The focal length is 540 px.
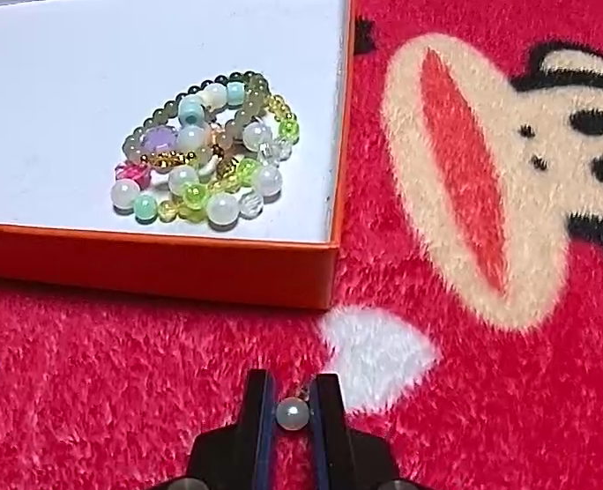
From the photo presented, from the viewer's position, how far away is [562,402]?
127mm

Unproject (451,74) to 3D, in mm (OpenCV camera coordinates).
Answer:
(63, -72, 214)

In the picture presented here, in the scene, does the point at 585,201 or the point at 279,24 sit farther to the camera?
the point at 279,24

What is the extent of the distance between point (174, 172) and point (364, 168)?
63mm

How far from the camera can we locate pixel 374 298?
0.151 m

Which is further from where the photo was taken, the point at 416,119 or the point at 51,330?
the point at 416,119

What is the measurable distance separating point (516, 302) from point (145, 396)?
0.106 meters

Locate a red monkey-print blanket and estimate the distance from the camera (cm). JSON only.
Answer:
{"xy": [550, 338], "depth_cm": 13.9}

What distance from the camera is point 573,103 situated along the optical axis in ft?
0.653

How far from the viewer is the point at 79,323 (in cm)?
14.7

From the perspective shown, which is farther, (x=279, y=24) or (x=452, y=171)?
(x=279, y=24)

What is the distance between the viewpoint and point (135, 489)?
11.8cm

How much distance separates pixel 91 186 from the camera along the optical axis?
0.176 metres

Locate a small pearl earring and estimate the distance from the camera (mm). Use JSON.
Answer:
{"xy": [290, 412], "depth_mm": 126}

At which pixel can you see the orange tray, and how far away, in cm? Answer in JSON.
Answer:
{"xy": [20, 250], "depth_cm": 13.8}

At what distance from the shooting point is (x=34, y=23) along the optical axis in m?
0.252

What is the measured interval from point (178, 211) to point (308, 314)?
0.174 feet

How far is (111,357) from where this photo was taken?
0.460 ft

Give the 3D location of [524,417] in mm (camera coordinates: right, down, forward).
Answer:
(57, 44, 125)

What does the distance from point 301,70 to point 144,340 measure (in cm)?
12.7
